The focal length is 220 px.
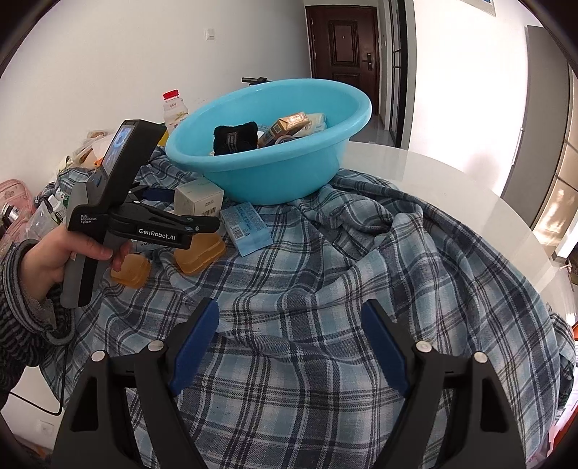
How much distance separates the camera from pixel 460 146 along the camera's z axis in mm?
1130

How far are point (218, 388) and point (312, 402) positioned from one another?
7.6 cm

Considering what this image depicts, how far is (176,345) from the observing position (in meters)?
0.073

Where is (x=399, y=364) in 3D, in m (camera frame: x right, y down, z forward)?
(0.041, 0.045, 0.065)

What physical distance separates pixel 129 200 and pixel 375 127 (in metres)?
3.516

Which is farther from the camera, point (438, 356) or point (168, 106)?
point (168, 106)

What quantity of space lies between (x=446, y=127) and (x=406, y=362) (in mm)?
1693

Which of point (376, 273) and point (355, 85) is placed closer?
point (376, 273)

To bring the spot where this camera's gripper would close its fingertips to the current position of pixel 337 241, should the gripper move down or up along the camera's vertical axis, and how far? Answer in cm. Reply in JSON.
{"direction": "up", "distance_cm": 3.7}

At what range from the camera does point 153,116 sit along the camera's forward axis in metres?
0.783

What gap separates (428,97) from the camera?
100.1 centimetres

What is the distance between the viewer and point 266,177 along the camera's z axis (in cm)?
24.4

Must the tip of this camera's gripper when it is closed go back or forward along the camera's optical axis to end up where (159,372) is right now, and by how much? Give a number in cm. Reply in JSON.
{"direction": "back", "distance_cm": 7.1}

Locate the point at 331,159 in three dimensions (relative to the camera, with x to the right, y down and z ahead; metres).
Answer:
(0.055, -0.104, 0.262)

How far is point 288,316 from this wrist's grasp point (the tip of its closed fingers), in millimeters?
73

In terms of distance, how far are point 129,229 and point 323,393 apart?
20.0 centimetres

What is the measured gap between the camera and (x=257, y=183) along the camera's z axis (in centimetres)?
25.3

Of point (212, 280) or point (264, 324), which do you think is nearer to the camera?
point (264, 324)

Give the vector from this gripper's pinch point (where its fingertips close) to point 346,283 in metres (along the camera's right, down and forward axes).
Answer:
(0.048, -0.002, 0.049)

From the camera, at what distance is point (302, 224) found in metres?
0.264

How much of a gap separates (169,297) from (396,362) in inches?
9.01

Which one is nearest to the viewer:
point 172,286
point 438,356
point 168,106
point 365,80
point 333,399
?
point 438,356

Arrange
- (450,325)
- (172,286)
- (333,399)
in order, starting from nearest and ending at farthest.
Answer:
(333,399)
(450,325)
(172,286)

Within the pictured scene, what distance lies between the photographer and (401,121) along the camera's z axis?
6.623ft

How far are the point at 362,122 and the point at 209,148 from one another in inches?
10.71

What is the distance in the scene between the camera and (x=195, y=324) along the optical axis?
3.47 inches

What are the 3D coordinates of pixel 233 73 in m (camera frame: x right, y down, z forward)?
(-0.401, -1.249, 1.261)
